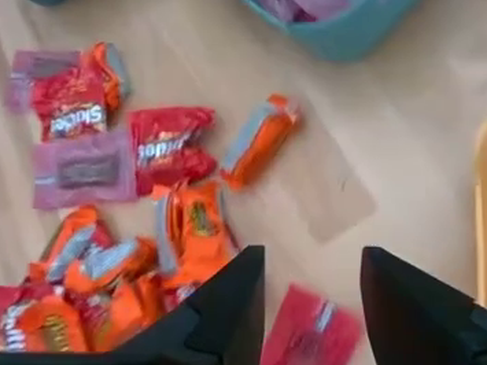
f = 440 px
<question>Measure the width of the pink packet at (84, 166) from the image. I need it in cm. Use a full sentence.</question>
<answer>The real width of the pink packet at (84, 166) is roughly 5.9cm.</answer>
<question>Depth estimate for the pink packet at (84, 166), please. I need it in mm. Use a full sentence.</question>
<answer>The distance from the camera to the pink packet at (84, 166) is 382mm.</answer>
